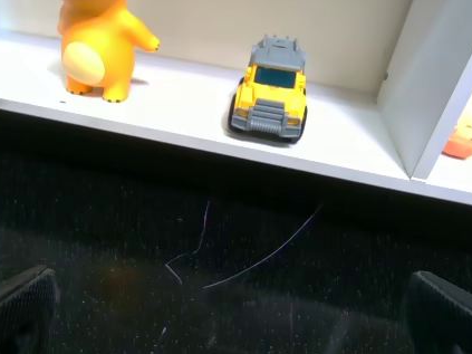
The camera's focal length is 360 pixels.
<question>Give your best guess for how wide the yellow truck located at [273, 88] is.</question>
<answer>5.4 centimetres</answer>
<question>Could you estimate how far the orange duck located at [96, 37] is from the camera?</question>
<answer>30.5 centimetres</answer>
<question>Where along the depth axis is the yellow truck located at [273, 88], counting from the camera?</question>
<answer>28.7 centimetres</answer>
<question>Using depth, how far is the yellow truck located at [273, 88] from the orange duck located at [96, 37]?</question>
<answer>15.6 centimetres</answer>
